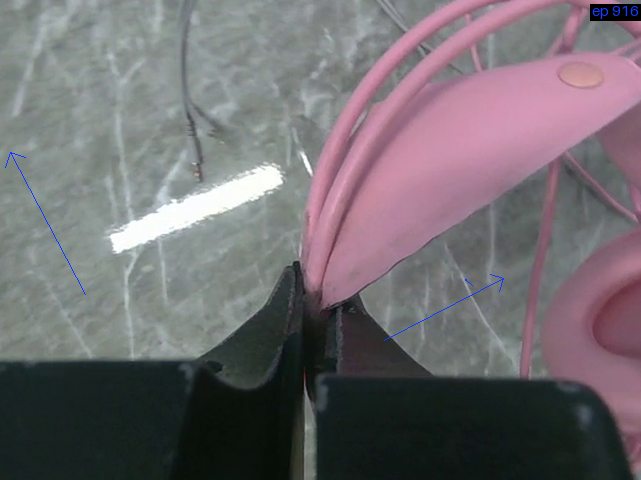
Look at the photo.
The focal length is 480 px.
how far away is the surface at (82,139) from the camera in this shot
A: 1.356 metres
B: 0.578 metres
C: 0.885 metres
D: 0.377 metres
D: 0.377 metres

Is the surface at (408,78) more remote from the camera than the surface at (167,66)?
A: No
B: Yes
A: No

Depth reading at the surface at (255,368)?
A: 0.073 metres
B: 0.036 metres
A: 0.073 metres

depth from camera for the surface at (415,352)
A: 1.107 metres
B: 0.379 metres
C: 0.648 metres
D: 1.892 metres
B: 0.379 metres

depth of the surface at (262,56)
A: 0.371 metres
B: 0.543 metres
A: 0.371 metres

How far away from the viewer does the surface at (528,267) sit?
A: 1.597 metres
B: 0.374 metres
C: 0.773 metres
B: 0.374 metres

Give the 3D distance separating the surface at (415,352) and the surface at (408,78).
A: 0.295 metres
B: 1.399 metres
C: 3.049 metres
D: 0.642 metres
A: 0.295 metres

